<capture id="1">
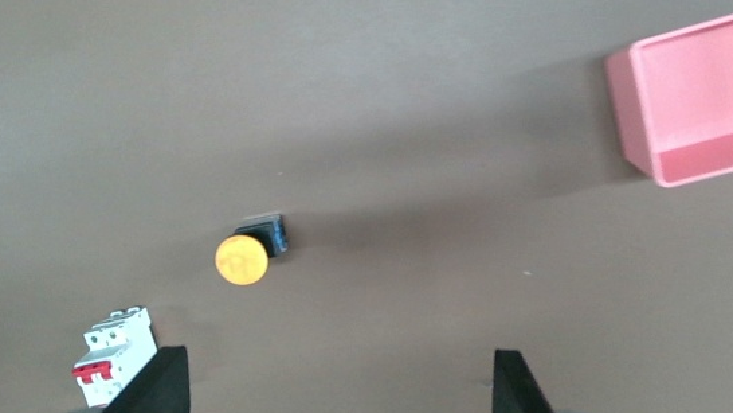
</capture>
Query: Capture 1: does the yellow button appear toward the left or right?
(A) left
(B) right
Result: A
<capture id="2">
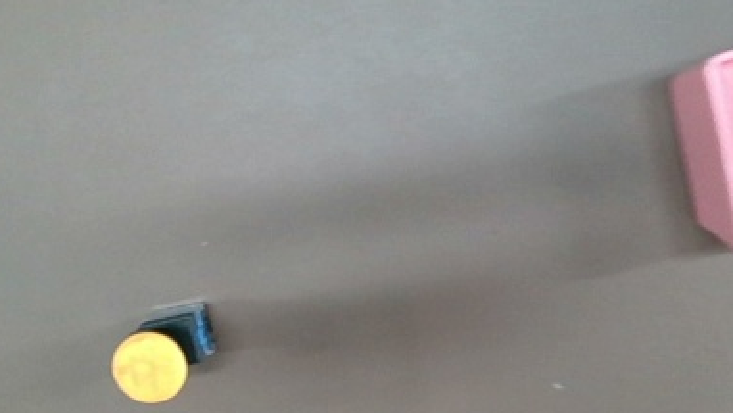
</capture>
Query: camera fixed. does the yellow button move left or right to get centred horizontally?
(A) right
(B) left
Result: A
